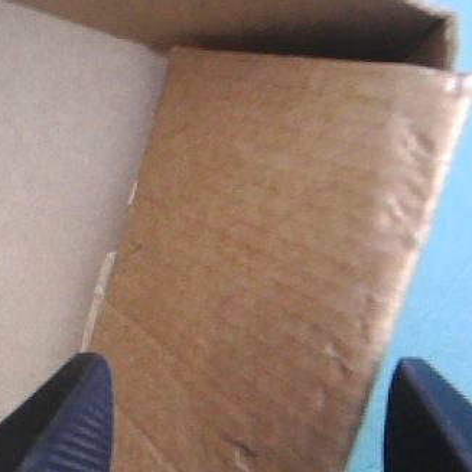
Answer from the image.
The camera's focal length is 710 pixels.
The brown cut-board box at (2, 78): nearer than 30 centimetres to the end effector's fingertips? Yep.
